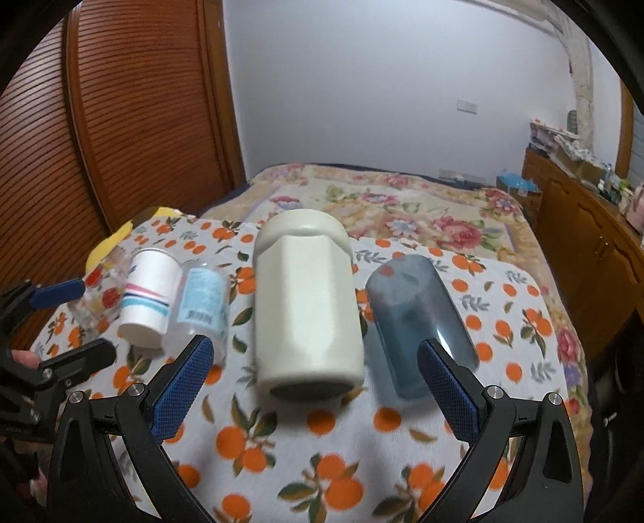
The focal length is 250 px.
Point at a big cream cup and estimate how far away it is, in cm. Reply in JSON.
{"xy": [308, 309], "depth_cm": 14.6}
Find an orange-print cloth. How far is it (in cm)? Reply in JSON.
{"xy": [250, 446], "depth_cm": 14.0}
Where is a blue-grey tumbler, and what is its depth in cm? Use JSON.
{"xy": [416, 322], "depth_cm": 15.8}
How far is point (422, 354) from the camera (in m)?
0.104
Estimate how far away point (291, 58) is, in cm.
147.7
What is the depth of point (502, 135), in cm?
135.0
